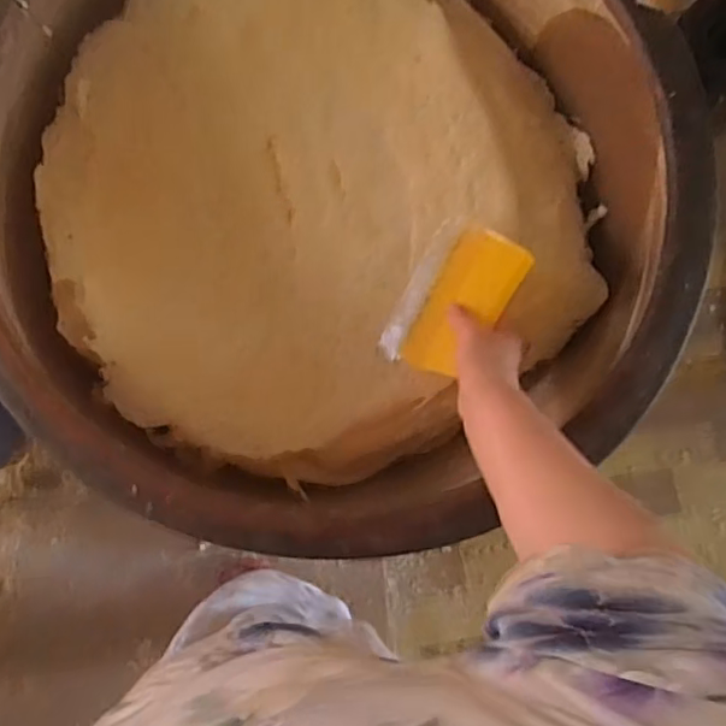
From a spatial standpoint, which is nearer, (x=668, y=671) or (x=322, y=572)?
(x=668, y=671)

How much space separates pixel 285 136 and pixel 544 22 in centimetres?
31.2

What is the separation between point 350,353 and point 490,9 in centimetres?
43.2

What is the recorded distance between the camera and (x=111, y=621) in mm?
1220

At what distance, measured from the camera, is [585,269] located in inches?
28.91

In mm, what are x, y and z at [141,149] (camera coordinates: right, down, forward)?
(-233, -220, 683)

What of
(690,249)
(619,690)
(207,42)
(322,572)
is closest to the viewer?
(619,690)

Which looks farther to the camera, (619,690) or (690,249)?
(690,249)

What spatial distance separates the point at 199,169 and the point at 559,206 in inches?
15.08

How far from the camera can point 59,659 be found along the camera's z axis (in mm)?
1197

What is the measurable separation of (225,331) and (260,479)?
0.529ft

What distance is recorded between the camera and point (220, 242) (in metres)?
0.70

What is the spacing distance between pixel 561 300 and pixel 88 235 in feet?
1.61

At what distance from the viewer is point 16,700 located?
1174mm

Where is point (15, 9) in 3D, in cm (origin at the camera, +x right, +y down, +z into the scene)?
(-32.3, -32.5, 60.0)

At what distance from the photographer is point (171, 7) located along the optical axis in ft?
2.24

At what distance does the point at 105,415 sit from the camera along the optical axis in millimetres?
678

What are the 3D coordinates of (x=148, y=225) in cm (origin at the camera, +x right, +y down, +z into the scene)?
(-22.2, -14.0, 67.4)

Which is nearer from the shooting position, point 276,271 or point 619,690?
point 619,690

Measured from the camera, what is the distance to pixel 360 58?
0.74 m

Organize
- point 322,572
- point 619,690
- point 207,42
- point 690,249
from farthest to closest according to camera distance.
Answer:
1. point 322,572
2. point 207,42
3. point 690,249
4. point 619,690

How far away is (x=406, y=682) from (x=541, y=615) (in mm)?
76

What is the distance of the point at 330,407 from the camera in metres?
0.70
